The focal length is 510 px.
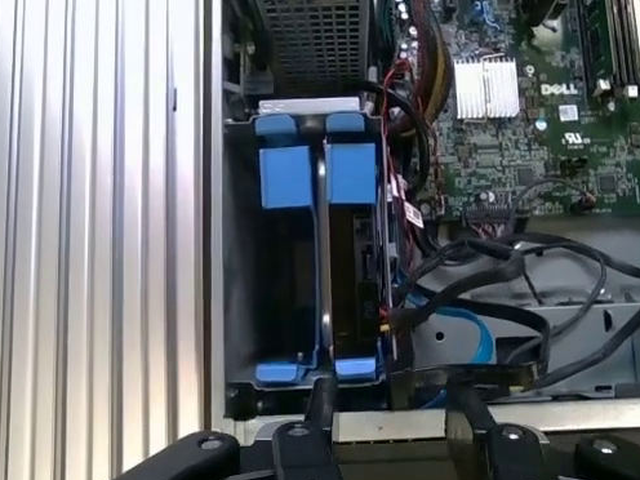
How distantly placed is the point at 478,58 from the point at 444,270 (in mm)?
154

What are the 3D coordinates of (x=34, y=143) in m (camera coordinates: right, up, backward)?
(-0.212, 0.071, -0.391)

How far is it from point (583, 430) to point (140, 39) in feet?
1.297

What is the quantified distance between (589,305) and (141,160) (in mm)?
317

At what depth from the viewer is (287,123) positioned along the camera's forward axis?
0.719ft

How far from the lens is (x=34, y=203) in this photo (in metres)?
0.384

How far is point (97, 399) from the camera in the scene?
14.11 inches

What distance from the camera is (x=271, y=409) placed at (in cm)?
20.3

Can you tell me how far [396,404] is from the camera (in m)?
0.189

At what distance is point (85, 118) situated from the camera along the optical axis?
0.394 meters

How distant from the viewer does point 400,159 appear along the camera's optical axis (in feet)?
1.043

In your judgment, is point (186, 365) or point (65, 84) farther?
point (65, 84)

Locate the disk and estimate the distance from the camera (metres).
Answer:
(358, 262), 0.217 metres

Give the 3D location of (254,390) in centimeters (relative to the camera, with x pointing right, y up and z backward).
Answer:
(-2.6, -6.0, -20.7)

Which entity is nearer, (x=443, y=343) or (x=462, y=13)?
(x=443, y=343)

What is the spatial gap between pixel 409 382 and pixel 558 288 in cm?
21.4

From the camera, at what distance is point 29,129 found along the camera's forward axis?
0.394 metres

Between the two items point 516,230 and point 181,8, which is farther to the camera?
point 181,8
